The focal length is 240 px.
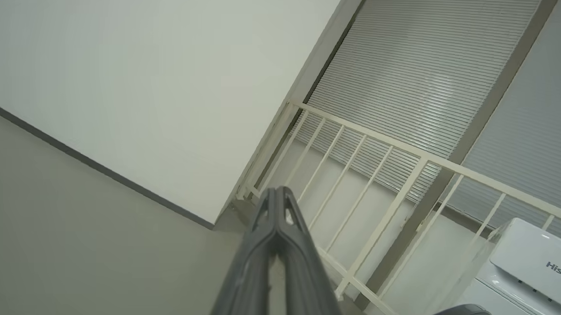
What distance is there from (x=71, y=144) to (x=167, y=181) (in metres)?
0.475

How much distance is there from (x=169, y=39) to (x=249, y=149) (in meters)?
0.609

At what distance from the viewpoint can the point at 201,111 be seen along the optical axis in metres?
1.096

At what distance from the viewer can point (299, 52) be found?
107.0 cm

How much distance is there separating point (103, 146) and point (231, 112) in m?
0.624

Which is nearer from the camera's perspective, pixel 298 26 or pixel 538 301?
pixel 538 301

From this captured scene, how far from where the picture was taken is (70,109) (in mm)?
1058

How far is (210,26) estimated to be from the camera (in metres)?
1.029

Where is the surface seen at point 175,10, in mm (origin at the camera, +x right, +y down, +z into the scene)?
(-456, -641, 1004)

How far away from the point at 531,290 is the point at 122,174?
138.8 cm

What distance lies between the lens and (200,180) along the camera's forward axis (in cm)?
115.6

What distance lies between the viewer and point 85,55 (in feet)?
3.324

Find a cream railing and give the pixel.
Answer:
[365, 132]

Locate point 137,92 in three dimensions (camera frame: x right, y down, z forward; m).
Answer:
(-0.650, -0.298, 1.068)

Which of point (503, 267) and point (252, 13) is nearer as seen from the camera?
point (503, 267)

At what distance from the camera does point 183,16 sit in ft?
3.325

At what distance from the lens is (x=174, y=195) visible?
1.164m

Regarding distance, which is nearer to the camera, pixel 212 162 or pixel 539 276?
pixel 539 276
